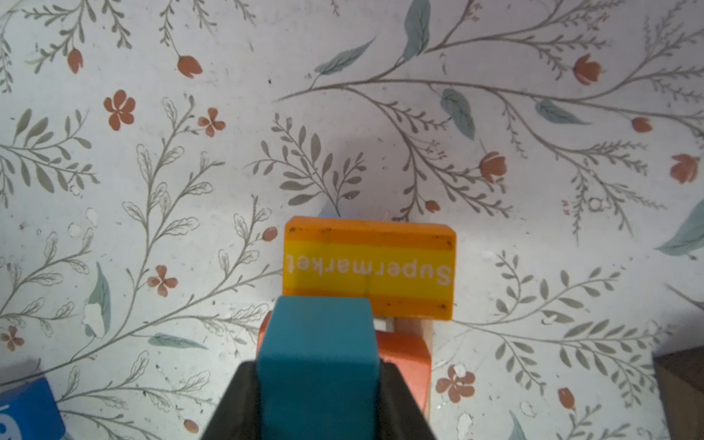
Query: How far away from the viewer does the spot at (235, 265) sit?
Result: 0.166 m
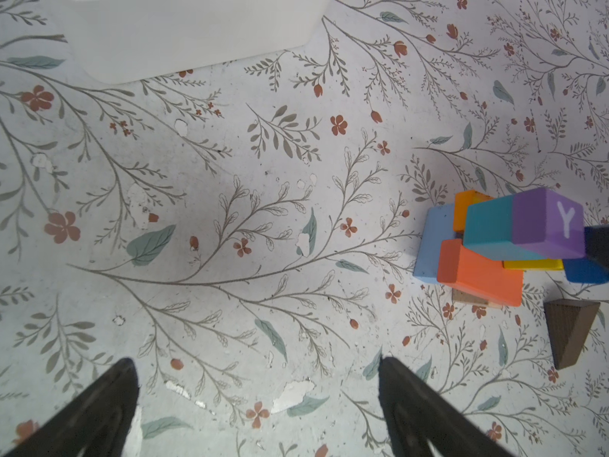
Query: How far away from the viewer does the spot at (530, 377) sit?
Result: 0.276 m
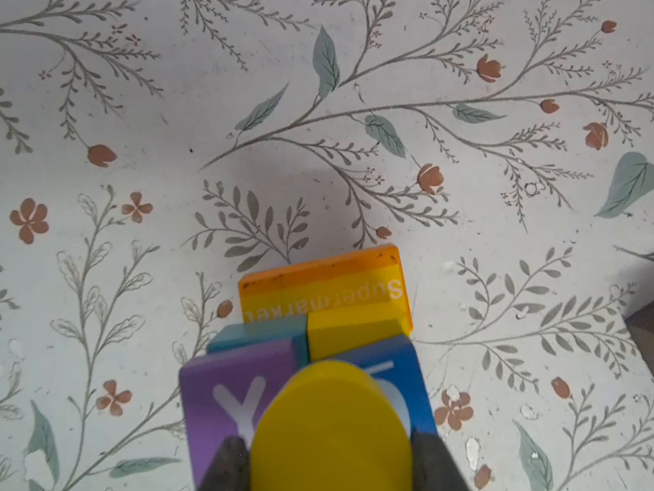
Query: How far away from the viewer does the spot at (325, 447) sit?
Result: 0.094 m
